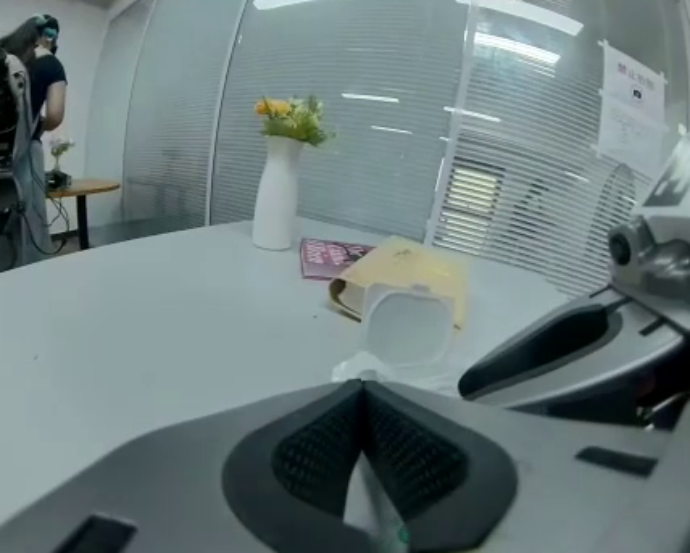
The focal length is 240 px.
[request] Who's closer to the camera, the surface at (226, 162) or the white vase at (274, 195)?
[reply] the white vase at (274, 195)
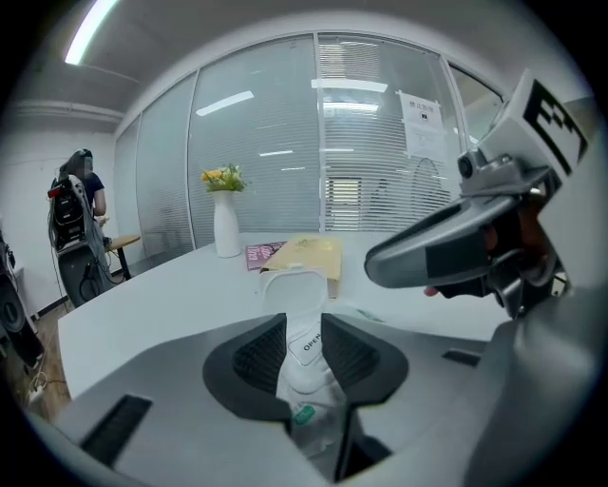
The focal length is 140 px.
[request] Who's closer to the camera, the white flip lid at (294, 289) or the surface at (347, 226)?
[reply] the white flip lid at (294, 289)
